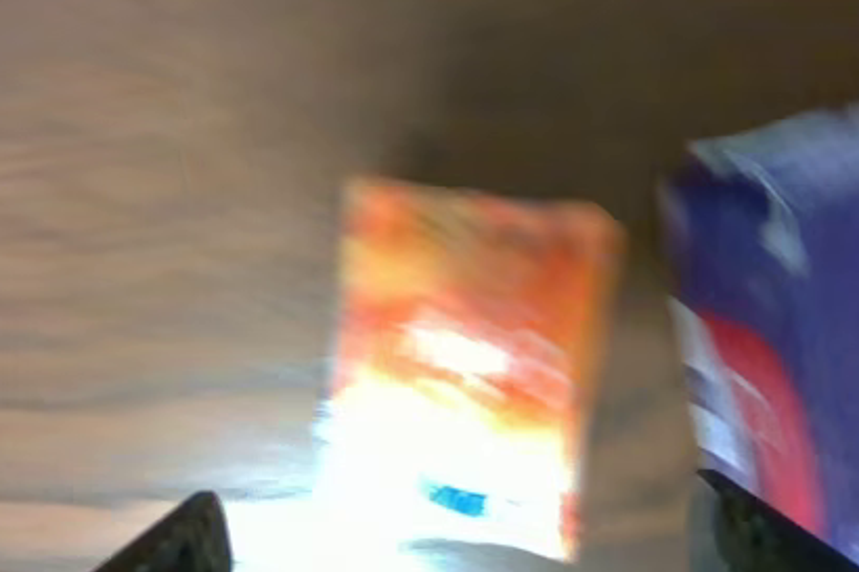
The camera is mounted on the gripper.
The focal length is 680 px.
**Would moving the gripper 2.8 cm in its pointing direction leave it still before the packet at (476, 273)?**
Yes.

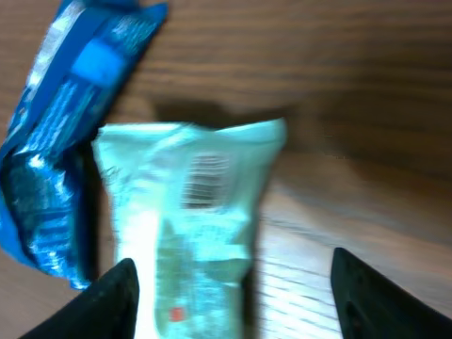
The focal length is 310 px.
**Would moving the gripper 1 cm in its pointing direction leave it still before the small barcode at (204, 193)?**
Yes.

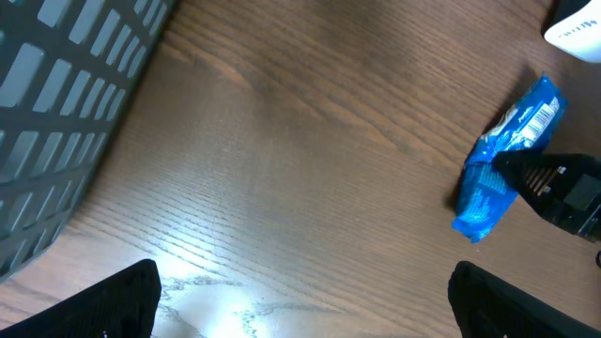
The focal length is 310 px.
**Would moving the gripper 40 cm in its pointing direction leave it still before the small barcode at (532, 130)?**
No.

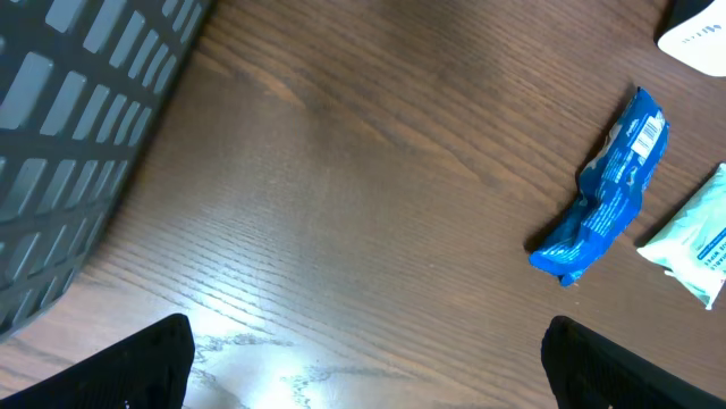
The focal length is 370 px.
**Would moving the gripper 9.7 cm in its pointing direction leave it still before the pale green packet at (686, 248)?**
Yes.

